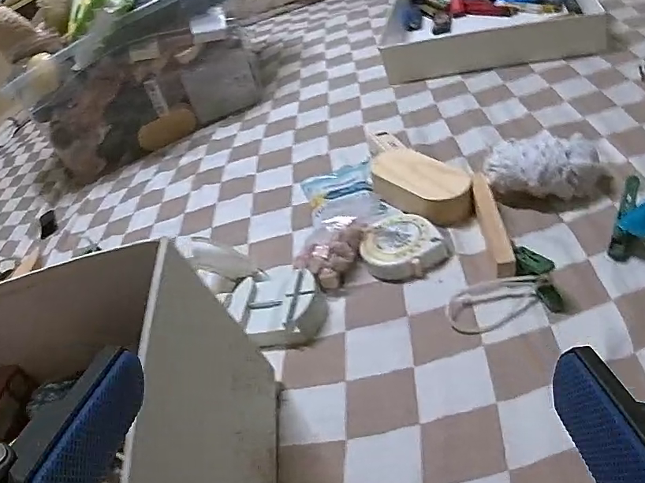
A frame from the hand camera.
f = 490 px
<question>Is it untrue that the white pompom is not right of the white round gadget?
1) yes
2) no</question>
<answer>1</answer>
<question>If the white pompom started tipping sideways toward the white round gadget, which side of the white pompom, right or left as the camera sees it, would need a brace?
1) right
2) left</question>
<answer>2</answer>
<question>If the photo were rotated 360 degrees, which side would the wooden case at pixel 422,185 end up on, right or left?
1) left
2) right</question>
<answer>2</answer>
<question>Discarding the one that sits lower in the picture, which of the white pompom or the white round gadget is kept?
1) the white pompom
2) the white round gadget</question>
<answer>1</answer>
